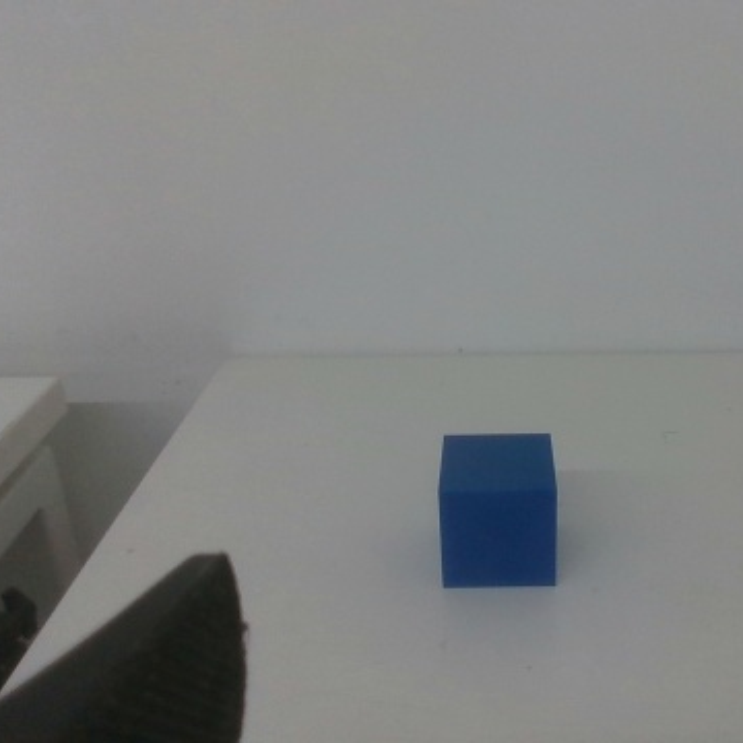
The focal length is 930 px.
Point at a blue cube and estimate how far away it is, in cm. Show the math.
Location: (496, 465)
Edges: (496, 436), (500, 585)
Size in the image = sqrt((500 - 496)^2 + (585 - 436)^2) = 149 px
Physical size ≈ 6.8 cm
Distance from the camera = focal length * physical size / size in the image = 930 * 6.8 / 149 = 42.4 cm
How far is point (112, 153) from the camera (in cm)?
59.9
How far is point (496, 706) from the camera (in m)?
0.358
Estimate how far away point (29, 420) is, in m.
0.594
